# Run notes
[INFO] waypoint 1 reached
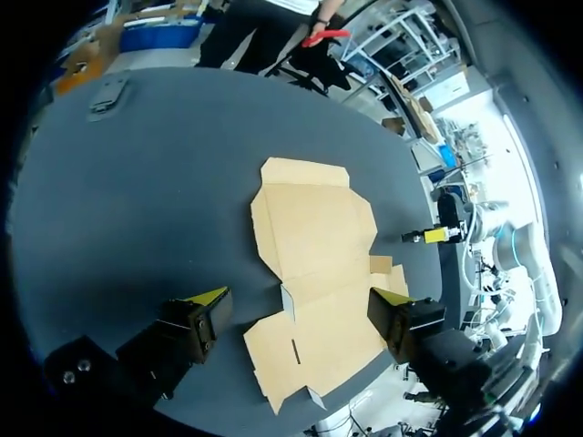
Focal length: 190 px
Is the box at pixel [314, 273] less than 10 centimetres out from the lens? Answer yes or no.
no
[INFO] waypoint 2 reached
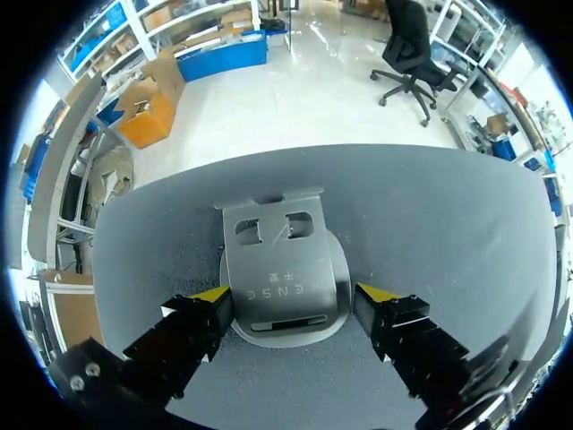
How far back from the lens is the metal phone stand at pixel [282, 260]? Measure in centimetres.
10.4 centimetres
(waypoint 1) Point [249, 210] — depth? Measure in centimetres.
25.0 centimetres
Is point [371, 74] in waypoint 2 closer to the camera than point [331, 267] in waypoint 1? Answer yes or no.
no
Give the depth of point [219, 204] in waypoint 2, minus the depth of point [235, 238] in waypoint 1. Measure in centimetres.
-9.9 centimetres
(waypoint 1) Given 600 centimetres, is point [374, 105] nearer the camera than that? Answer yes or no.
yes
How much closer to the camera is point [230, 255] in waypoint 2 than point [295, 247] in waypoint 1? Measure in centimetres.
16.9 centimetres
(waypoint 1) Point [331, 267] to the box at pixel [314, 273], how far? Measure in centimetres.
3.5 centimetres
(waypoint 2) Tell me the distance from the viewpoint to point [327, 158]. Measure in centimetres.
14.2 centimetres
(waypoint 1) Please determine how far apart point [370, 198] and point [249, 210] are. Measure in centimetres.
27.9 centimetres
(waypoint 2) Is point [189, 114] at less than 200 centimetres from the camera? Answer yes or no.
yes
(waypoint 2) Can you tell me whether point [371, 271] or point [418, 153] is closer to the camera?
point [371, 271]
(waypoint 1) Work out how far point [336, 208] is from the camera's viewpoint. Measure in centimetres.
33.8 centimetres
